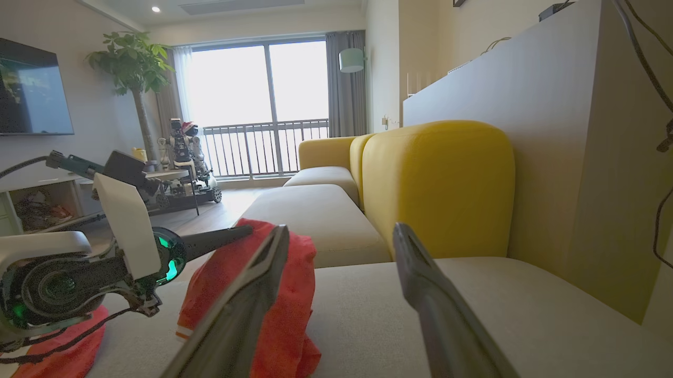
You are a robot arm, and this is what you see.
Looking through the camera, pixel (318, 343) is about 0.339 metres away.
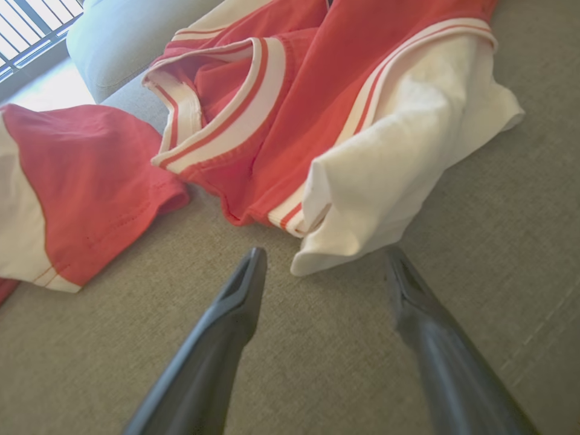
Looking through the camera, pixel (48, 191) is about 0.182 metres away.
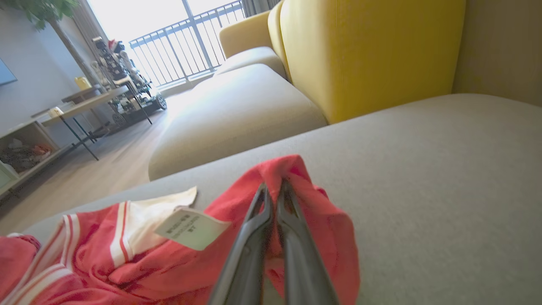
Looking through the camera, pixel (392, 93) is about 0.506 metres away.
